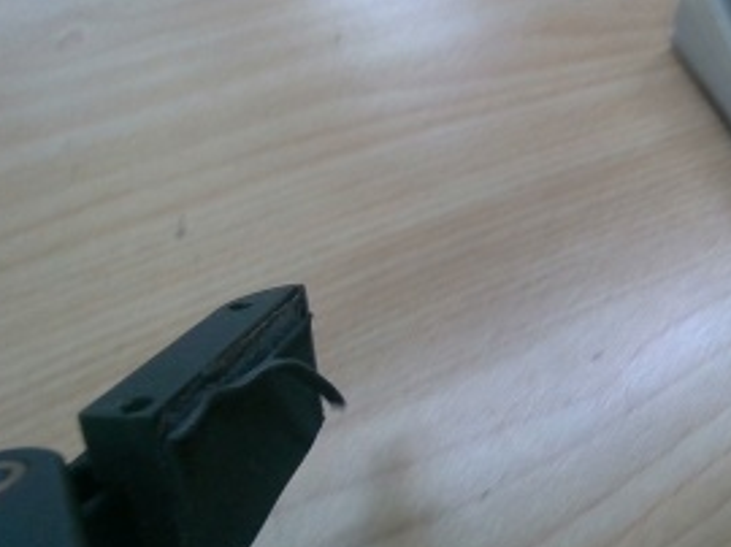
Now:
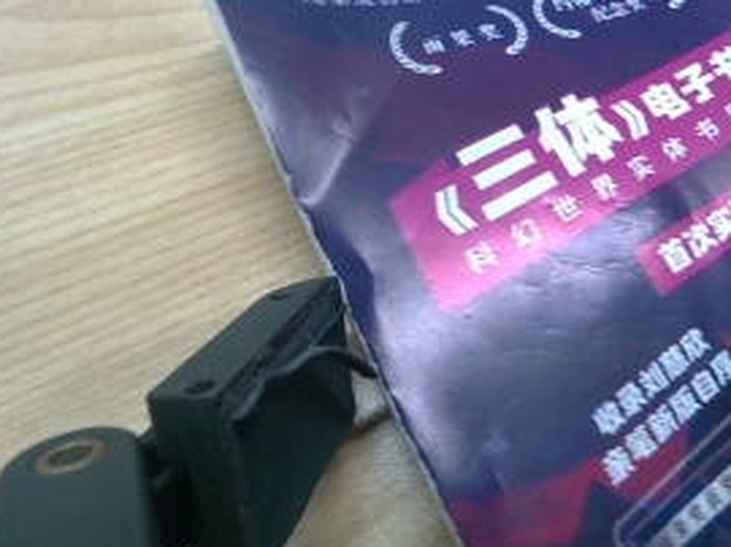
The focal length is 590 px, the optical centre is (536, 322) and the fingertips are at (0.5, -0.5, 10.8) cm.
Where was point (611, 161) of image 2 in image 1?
out of view
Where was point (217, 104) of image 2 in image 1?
[673, 85]
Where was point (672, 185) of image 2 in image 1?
out of view
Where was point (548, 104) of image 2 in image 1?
out of view
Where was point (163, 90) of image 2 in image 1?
[637, 77]
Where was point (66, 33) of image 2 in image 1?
[571, 43]
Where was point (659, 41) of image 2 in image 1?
out of view
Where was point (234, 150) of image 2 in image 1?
[689, 113]
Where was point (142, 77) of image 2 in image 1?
[621, 69]
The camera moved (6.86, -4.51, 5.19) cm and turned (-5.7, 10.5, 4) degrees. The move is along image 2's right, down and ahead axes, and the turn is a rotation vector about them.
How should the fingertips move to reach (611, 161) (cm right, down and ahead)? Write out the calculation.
In image 1: out of view, so can't triangulate
Estimated depth ≈ 11.6 cm
Right of the camera = (x - centre x) * depth / focal length = (611 - 536) * 11.6 / 590 = 1.5 cm
Down from the camera = (y - centre y) * depth / focal length = (161 - 322) * 11.6 / 590 = -3.2 cm
Offset = (right, down, depth) - fingertips = (1.5, -3.2, 11.6) - (0.5, -0.5, 10.8) = (1.0, -2.7, 0.8) cm
Between the fingers? no
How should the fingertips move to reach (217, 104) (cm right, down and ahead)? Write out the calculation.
In image 1: (673, 85)
Lens distortion: small
Without the rotation = (673, 85) rotated by (5.7, -10.5, -4) degrees = (547, 15)
Parallax in x = 547 - 217 = 330 px
Pixels from centre = 547 - 536 = 11 px
Depth = (focal length * move right - pixels from centre * move ahead) / parallax = (590 * 6.86 - 11 * 5.19) / 330 = (4047.4 - 57.09) / 330 = 3990.31 / 330 = 12.1 cm
Right of the camera = (x - centre x) * depth / focal length = (217 - 536) * 12.1 / 590 = -6.5 cm
Down from the camera = (y - centre y) * depth / focal length = (104 - 322) * 12.1 / 590 = -4.5 cm
Offset = (right, down, depth) - fingertips = (-6.5, -4.5, 12.1) - (0.5, -0.5, 10.8) = (-7.0, -4.0, 1.3) cm
Between the fingers? no
